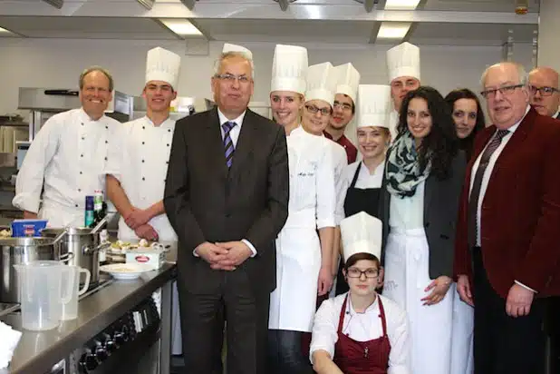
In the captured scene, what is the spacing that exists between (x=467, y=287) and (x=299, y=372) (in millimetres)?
717

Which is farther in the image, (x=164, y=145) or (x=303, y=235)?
(x=164, y=145)

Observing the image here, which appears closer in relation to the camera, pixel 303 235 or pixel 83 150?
pixel 303 235

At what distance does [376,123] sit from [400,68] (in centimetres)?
74

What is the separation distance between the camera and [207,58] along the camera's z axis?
6488 millimetres

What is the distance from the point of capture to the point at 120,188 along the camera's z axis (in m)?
3.00

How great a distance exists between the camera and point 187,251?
2.03m

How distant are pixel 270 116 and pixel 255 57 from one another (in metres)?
1.24

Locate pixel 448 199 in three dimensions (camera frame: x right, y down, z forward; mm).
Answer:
(636, 46, 2215)

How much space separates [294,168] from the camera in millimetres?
2326

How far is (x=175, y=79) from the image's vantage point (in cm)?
314

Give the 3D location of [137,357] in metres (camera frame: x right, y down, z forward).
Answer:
(-0.44, 0.53, 1.83)

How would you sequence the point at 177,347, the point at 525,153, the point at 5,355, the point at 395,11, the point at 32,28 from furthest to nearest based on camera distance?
the point at 32,28 > the point at 395,11 > the point at 177,347 > the point at 525,153 > the point at 5,355

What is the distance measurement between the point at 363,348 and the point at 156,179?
1394mm

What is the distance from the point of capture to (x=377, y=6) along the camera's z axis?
4906 millimetres

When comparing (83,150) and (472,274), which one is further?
(83,150)

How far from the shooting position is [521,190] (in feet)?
6.24

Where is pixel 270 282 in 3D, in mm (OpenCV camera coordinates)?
(-34, 340, 2094)

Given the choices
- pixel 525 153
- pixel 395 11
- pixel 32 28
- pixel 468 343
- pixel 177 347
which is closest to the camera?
pixel 525 153

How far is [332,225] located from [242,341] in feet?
1.94

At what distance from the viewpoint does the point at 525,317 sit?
6.39ft

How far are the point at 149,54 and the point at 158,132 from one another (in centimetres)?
44

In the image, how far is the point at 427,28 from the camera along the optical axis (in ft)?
18.5
